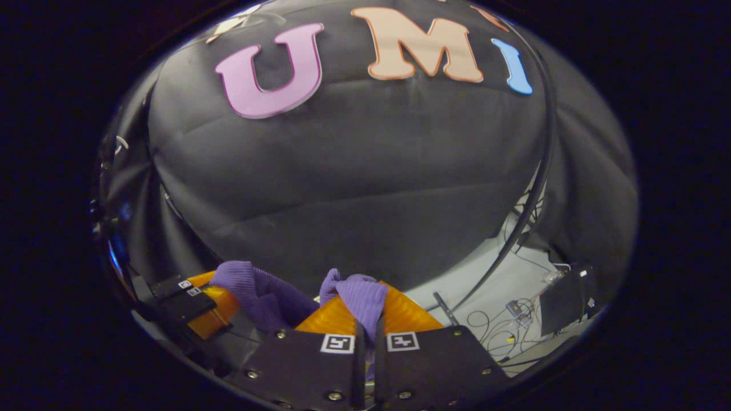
Who's farther from the camera here, point x=316, y=329 or point x=505, y=158?
Out of point x=316, y=329 and point x=505, y=158, the one further from the camera is point x=505, y=158.
Need to know if point x=351, y=73 is further from the camera than point x=362, y=250. True or false?
False
How much distance separates the camera from point x=448, y=256, in millimeters?
The scene depth at point x=448, y=256 is 730 millimeters.
